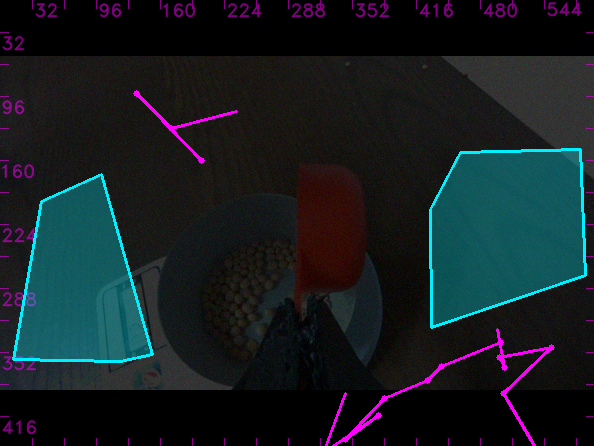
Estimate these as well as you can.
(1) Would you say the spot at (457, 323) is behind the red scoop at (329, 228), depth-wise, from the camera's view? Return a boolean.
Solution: true
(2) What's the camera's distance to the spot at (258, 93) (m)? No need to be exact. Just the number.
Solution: 0.39
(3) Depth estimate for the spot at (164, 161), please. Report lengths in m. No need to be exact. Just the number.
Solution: 0.35
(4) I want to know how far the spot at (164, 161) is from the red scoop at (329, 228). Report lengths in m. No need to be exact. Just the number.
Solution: 0.30
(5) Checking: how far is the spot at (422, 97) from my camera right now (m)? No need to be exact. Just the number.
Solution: 0.36
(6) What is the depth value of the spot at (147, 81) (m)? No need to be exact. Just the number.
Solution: 0.42
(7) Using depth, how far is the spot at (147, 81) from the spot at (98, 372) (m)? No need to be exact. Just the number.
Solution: 0.37
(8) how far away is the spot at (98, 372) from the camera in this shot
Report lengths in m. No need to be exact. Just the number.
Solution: 0.24
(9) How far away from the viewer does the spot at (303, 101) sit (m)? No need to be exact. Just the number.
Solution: 0.38
